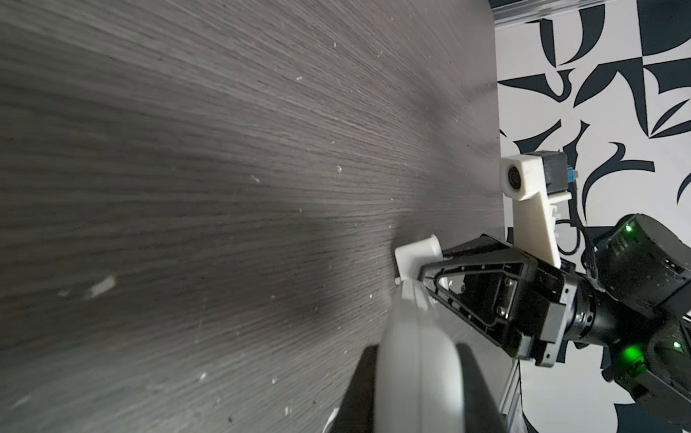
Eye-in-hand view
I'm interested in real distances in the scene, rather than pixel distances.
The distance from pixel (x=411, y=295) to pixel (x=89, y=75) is 10.9 cm.
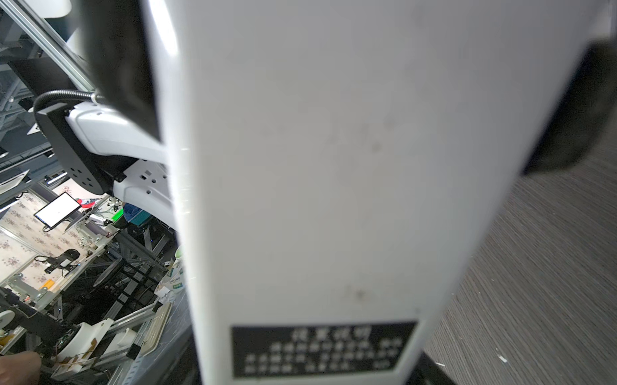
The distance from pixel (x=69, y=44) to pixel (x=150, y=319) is 69.4 cm.
